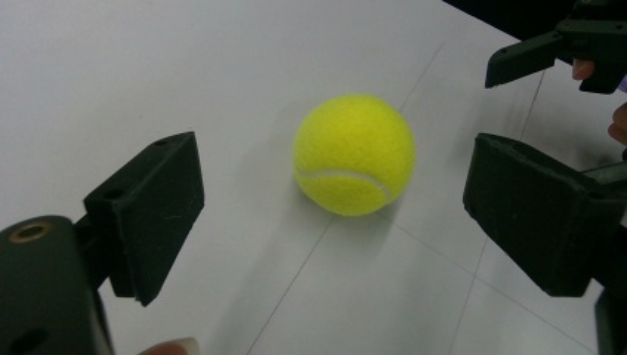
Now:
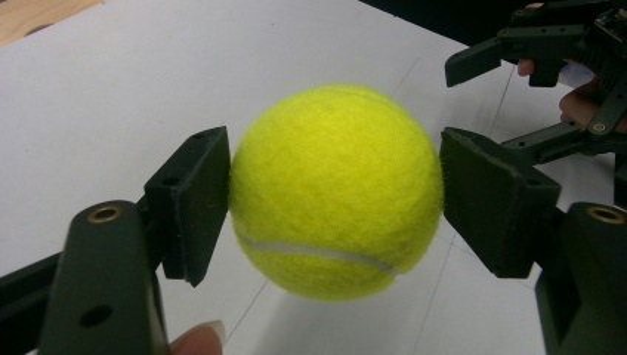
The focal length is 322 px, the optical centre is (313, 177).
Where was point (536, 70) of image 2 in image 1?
[594, 74]
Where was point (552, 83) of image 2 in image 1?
[609, 90]
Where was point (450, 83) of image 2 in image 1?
[490, 83]
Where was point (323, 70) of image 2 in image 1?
[334, 54]
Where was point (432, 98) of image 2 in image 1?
[458, 94]
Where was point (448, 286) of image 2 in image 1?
[470, 328]
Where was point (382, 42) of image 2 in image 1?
[402, 20]
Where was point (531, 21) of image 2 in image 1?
[598, 12]
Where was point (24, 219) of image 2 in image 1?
out of view
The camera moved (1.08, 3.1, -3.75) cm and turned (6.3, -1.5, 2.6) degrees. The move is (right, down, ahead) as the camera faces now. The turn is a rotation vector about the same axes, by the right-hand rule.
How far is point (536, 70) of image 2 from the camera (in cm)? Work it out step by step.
Match in image 1: (594, 74)
Lens distortion: small
With the camera's turn undone = (594, 74) rotated by (-6.3, 1.5, -2.6) degrees = (596, 97)
Shift in x = 596 - 536 = 60 px
Pixels from centre = 596 - 313 = 283 px
Depth = (focal length × move right - pixels from centre × move ahead) / shift = (322 × 1.08 - 283 × (-3.75)) / 60 = (347.76 - (-1061.25)) / 60 = 1409.01 / 60 = 23.5 cm
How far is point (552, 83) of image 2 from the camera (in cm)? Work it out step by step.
Match in image 1: (609, 90)
Lens distortion: small
With the camera's turn undone = (609, 90) rotated by (-6.3, 1.5, -2.6) degrees = (613, 112)
Shift in x = 613 - 552 = 61 px
Pixels from centre = 613 - 313 = 300 px
Depth = (focal length × move right - pixels from centre × move ahead) / shift = (322 × 1.08 - 300 × (-3.75)) / 61 = (347.76 - (-1125)) / 61 = 1472.76 / 61 = 24.1 cm
